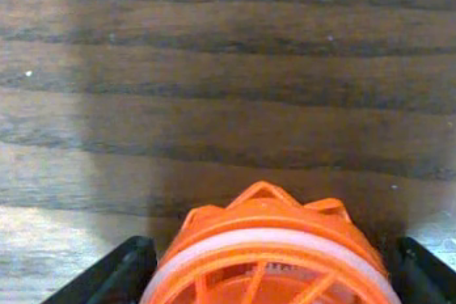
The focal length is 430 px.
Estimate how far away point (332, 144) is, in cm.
8.9
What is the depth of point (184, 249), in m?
0.076
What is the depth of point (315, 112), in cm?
8.7
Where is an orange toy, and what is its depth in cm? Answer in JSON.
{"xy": [271, 274], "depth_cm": 7.3}
